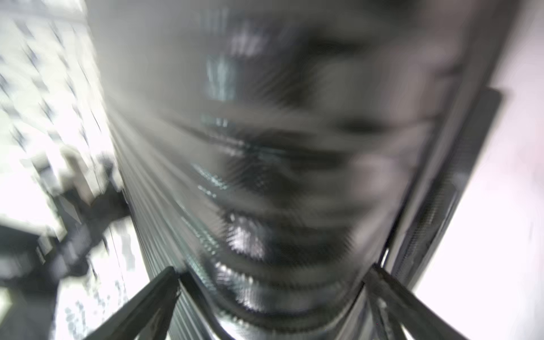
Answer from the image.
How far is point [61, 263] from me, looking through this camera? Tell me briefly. 26.4 cm from the camera.
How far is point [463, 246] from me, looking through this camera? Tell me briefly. 18.3 cm from the camera.
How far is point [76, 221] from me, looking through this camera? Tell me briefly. 23.6 cm from the camera.
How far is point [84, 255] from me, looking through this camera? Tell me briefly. 27.8 cm from the camera.
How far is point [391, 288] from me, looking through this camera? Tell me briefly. 7.9 cm from the camera.
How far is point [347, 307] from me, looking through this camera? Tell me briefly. 10.3 cm from the camera.
